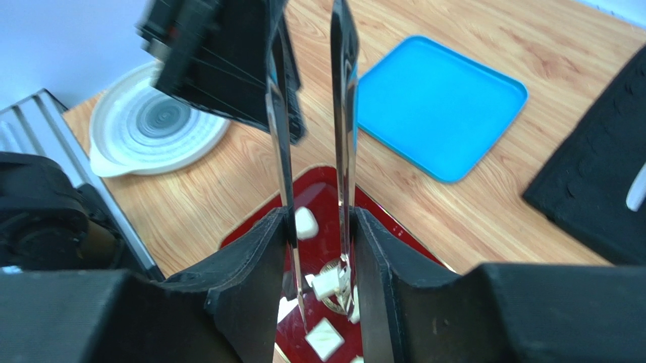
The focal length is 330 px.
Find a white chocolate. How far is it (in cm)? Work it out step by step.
Pixel: (306, 221)
Edge pixels: (305, 207), (308, 238)
Apparent size = √((308 − 305)² + (238 − 207)²) = 31 px
True size ≈ 3.3 cm
Distance from the camera = focal length × true size / apparent size = 330 × 3.3 / 31 = 35.1 cm
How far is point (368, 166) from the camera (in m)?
0.390
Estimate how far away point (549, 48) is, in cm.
46.2
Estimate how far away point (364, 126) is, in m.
0.408
